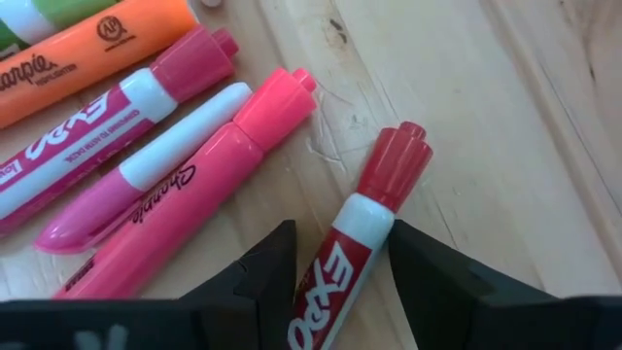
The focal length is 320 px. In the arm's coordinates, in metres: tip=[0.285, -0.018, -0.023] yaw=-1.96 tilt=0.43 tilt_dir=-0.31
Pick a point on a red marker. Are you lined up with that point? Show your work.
Red marker: at (362, 233)
Where the gripper would land: (342, 229)
Gap right in the image ≈ 0.005 m
Gap up in the image ≈ 0.000 m
Image right, in the arm's axes = (cos(yaw), sin(yaw)) = (cos(-1.96), sin(-1.96)) = (-0.379, -0.925)
Image up, in the arm's axes = (-sin(yaw), cos(yaw)) = (0.925, -0.379)
Move = gap right × image right + gap up × image up = 0.005 × (-0.379, -0.925) + 0.000 × (0.925, -0.379) = (-0.002, -0.005) m
New position = tip + move = (0.285, -0.018) + (-0.002, -0.005) = (0.283, -0.023) m
Distance to move = √((-0.002)² + (-0.005)²) = 0.005 m
Lined up (within 0.02 m)? 0.005 < 0.02, so yes
